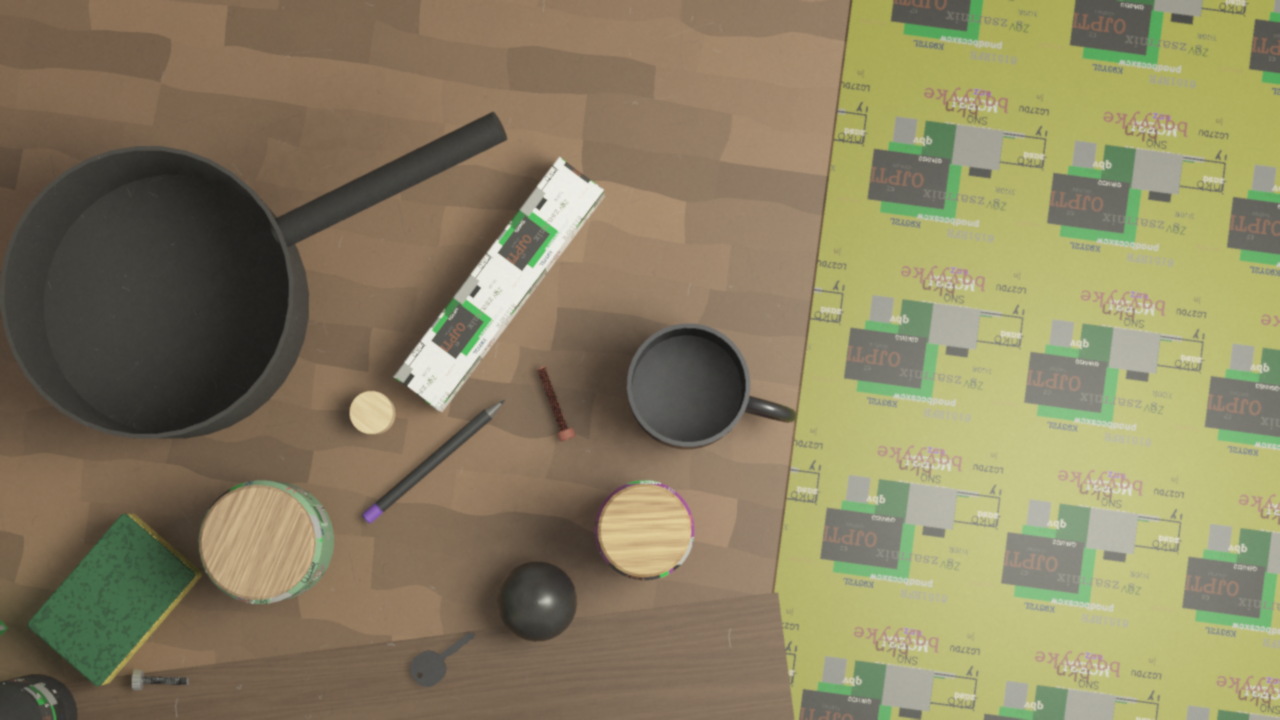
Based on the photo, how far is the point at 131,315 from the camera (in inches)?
79.01

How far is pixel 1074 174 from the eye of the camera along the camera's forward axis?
9.706 feet

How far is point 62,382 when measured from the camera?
1980 mm

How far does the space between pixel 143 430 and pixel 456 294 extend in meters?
0.249

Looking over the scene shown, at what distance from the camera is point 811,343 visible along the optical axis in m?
2.949

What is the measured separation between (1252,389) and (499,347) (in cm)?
119.9

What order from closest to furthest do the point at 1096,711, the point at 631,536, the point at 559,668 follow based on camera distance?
the point at 631,536
the point at 559,668
the point at 1096,711

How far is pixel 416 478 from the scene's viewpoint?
1995 millimetres

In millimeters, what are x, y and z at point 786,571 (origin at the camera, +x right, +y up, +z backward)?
(154, -223, -2935)

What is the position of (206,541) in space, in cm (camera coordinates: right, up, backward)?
(-29.5, -12.4, -190.1)

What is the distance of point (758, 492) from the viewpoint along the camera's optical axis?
2003 mm

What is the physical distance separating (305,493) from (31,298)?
0.780 feet

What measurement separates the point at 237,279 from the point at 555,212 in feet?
0.779

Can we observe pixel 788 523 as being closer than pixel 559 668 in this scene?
No

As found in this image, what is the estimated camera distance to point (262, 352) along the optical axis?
2005mm

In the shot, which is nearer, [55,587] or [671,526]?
[671,526]

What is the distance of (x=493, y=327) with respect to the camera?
1967mm
